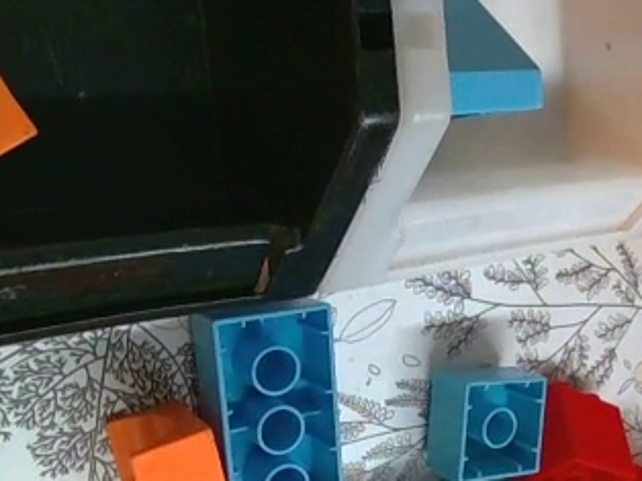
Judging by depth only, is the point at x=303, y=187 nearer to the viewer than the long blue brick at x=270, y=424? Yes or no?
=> yes
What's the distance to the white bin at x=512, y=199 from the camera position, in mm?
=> Maybe 208 mm.
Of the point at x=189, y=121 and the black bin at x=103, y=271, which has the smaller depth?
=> The black bin at x=103, y=271 is nearer the lens.
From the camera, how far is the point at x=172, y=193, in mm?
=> I'd estimate 212 mm.
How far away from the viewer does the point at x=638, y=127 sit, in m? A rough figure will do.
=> Depth: 0.24 m.
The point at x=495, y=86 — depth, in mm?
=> Roughly 195 mm from the viewpoint.
